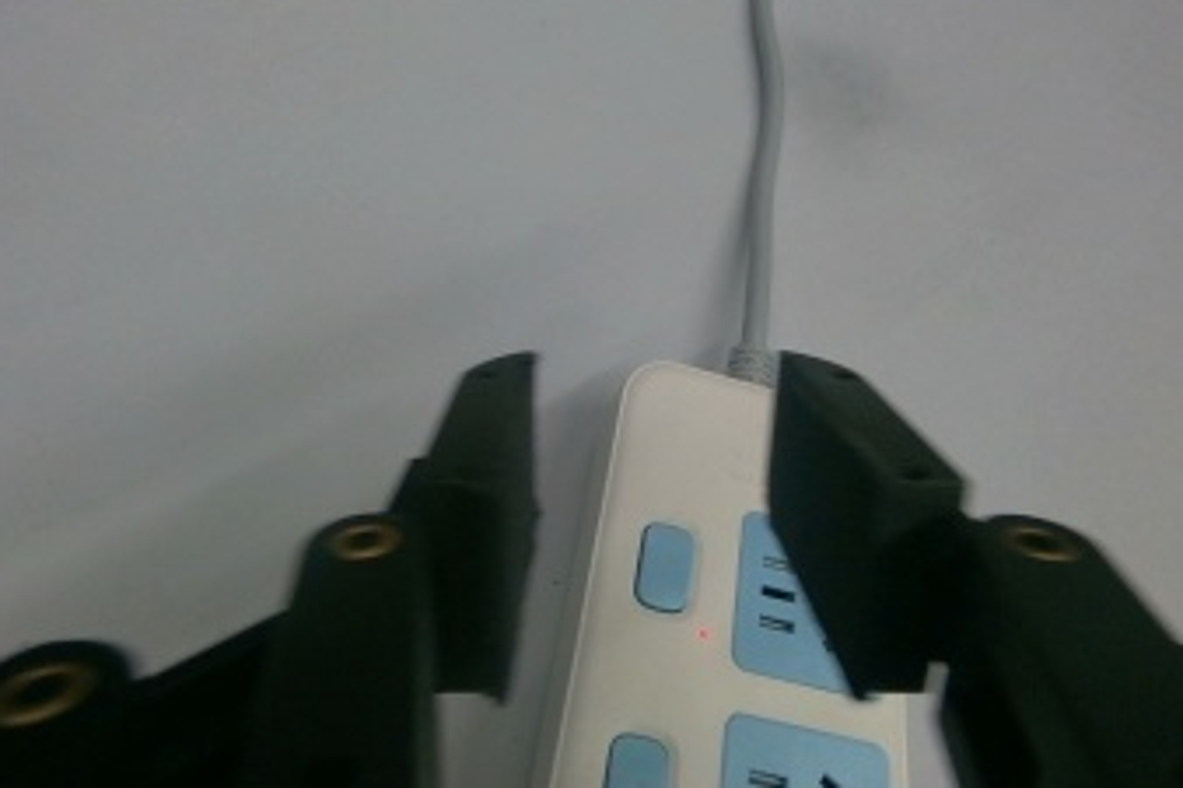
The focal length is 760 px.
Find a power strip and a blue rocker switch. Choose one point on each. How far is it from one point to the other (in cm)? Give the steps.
Power strip: at (698, 688), depth ≈ 15.2 cm
Blue rocker switch: at (666, 548), depth ≈ 16.1 cm
Gap in the image plane ≈ 2.6 cm
Depth gap = 16.1 - 15.2 = 0.9 cm
Total distance = √(gap in the image plane² + depth gap²) = √(2.6² + 0.9²) = 2.8 cm
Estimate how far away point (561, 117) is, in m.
0.255
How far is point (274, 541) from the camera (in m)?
0.173
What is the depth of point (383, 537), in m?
0.072
